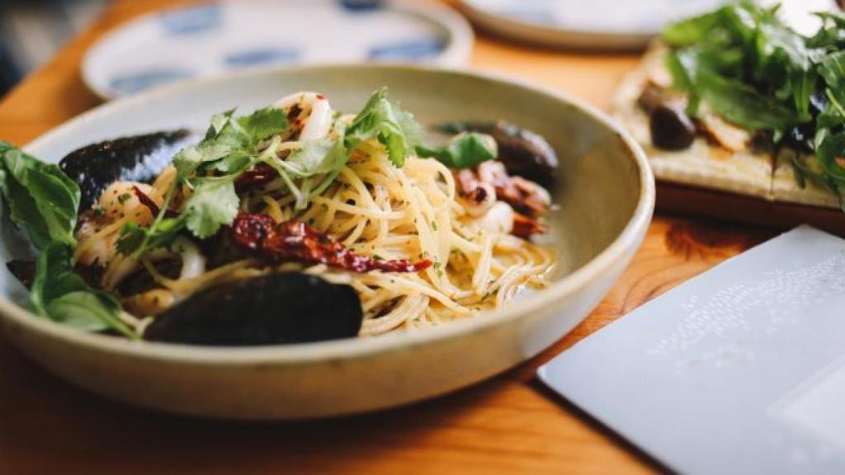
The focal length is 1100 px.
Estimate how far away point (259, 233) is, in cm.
35.2
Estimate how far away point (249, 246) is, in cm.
34.9
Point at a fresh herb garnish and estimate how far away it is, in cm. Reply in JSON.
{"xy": [463, 150], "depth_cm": 42.8}
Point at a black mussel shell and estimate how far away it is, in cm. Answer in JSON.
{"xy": [261, 312], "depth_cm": 32.0}
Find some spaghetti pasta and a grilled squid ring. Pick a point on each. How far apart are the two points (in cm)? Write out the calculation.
Spaghetti pasta: at (336, 213), depth ≈ 38.3 cm
Grilled squid ring: at (311, 113), depth ≈ 38.2 cm
Offset across the image ≈ 3.6 cm
Depth offset = 38.3 − 38.2 = 0.1 cm
Distance = √(offset across the image² + depth offset²) = √(3.6² + 0.1²) = 3.6 cm
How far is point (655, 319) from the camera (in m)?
0.356
